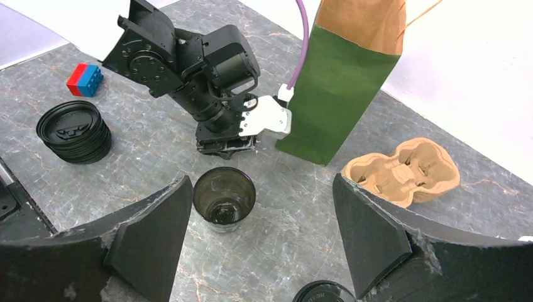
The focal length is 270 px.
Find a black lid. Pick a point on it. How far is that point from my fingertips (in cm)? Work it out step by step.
Where the fingertips would meet: pixel (262, 182), depth ≈ 15.0 cm
Black lid: pixel (73, 130), depth ≈ 44.0 cm
Ahead = object depth - fingertip depth = 44.0 - 15.0 = 29.0 cm
Right of the fingertips ≈ -31.2 cm
Down from the fingertips ≈ -5.2 cm
Distance = √(ahead² + right² + down²) = √(29.0² + (-31.2)² + (-5.2)²) = 42.9 cm
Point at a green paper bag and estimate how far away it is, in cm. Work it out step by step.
Location: (352, 59)
Edge pixels: (304, 64), (380, 88)
Size in pixels = √((380 - 304)² + (88 - 64)²) = 80 px
Physical size ≈ 10.5 cm
Distance = focal length · physical size / size in pixels = 270 · 10.5 / 80 = 35.4 cm
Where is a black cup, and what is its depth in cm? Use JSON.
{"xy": [224, 188], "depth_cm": 44.4}
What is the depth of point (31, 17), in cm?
23.0
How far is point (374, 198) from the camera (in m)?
0.108
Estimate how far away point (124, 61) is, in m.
0.274
